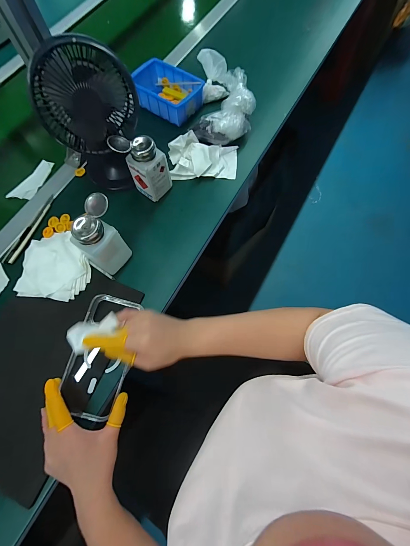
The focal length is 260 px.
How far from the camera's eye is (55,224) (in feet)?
1.528

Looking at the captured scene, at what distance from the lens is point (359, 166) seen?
149.0 centimetres

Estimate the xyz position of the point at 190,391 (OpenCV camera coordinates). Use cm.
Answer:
(-3.0, 24.7, 53.5)

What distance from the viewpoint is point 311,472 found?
0.603ft

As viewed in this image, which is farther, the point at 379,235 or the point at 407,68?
the point at 407,68

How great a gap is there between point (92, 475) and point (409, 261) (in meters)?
1.676

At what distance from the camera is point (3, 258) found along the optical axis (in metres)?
0.444

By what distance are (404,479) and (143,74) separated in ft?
2.352

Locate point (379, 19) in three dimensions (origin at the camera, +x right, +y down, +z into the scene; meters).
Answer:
(0.918, -1.337, 1.348)

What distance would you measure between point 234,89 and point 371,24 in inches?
58.87

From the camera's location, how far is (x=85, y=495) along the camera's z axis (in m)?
0.302

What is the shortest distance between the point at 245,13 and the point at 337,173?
3.315 feet

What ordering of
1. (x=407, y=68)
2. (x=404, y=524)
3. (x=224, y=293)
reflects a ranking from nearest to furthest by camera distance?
(x=404, y=524) < (x=224, y=293) < (x=407, y=68)

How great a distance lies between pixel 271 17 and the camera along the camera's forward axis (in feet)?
2.450

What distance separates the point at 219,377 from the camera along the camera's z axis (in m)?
0.550

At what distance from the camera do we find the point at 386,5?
1.320 metres

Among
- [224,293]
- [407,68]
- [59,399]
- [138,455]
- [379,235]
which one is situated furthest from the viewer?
[407,68]

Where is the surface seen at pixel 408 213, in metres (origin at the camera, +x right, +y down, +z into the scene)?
(1.120, -0.326, 1.409)

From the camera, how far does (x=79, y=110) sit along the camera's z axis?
0.403 m

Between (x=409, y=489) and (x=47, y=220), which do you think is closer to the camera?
(x=409, y=489)

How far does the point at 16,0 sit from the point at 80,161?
0.223 m

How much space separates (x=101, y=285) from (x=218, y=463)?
297 mm

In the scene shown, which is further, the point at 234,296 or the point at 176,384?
the point at 234,296
